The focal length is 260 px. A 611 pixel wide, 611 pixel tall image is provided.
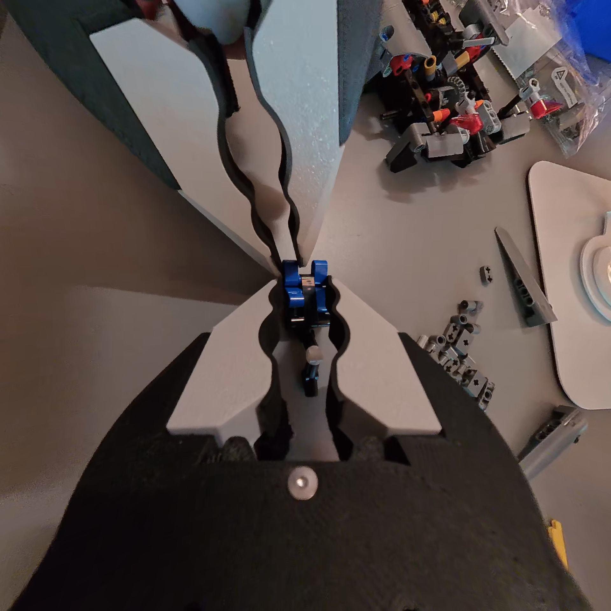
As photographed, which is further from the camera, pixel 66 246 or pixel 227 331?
pixel 66 246

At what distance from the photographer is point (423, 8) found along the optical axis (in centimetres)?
18.5

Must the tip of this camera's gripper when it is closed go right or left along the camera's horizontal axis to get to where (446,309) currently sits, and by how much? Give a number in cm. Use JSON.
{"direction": "right", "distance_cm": 10.4}

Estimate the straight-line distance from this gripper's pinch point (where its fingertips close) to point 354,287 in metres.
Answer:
0.038

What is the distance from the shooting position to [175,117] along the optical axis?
0.079m

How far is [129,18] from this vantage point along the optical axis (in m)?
0.064

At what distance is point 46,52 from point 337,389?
116 millimetres

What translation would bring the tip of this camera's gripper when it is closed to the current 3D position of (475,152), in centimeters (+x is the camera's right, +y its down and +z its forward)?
(12.5, -9.7, 3.6)

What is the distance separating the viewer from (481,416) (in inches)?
2.60

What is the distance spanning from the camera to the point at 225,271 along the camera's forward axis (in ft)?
0.493

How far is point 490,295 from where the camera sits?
0.670 ft

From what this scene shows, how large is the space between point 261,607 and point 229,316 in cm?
7.8

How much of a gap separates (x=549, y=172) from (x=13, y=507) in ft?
1.441

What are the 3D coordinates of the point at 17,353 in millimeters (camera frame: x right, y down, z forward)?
(-132, 22, 117)

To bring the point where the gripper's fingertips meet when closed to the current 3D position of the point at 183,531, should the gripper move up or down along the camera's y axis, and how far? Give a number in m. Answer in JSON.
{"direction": "down", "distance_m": 0.053}

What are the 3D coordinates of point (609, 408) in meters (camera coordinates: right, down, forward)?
(0.254, 0.086, 0.214)

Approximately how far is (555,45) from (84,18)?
0.394 m

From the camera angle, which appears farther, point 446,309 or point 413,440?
point 446,309

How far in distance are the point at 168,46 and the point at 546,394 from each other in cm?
29.8

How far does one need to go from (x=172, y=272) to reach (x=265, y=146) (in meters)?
0.104

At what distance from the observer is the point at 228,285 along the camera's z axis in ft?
0.490

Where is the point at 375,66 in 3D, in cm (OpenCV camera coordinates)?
(4.7, -16.2, 17.4)

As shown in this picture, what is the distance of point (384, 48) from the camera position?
6.49 inches

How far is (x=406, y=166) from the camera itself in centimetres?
18.2

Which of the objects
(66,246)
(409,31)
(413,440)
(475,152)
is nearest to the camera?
(413,440)

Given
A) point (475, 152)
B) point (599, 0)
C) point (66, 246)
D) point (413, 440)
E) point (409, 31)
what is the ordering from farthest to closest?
1. point (599, 0)
2. point (475, 152)
3. point (409, 31)
4. point (66, 246)
5. point (413, 440)
